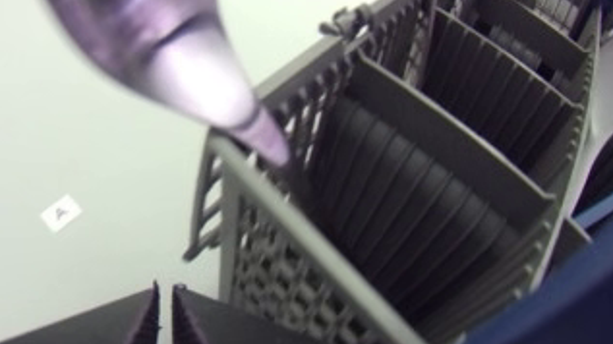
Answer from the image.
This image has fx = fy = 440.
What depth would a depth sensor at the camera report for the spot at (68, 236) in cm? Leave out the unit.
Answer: 18.6
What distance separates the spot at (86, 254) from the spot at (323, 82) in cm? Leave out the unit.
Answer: 14.1
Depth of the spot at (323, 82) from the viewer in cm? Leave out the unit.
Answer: 11.5
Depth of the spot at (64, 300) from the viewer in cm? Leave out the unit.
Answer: 16.8
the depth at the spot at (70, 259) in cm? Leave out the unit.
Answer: 17.9
